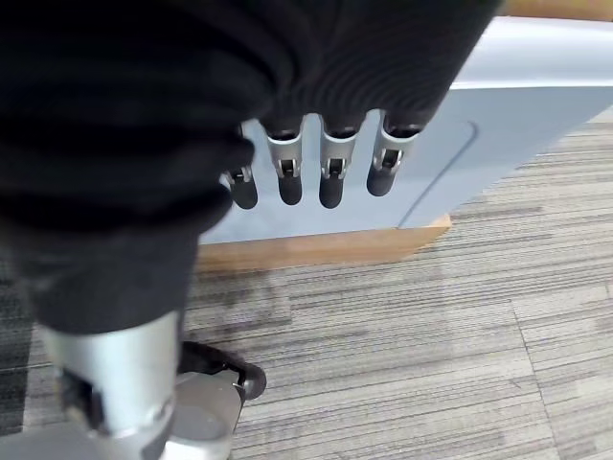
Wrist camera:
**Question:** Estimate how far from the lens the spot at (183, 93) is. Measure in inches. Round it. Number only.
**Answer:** 2

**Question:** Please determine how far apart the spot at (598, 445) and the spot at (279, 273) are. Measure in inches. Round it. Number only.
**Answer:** 27

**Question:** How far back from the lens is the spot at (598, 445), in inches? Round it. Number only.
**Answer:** 22

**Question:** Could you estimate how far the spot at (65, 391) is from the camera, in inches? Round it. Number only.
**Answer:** 3

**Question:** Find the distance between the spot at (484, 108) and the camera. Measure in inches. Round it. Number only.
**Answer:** 7

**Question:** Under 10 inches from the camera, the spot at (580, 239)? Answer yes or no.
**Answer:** No.

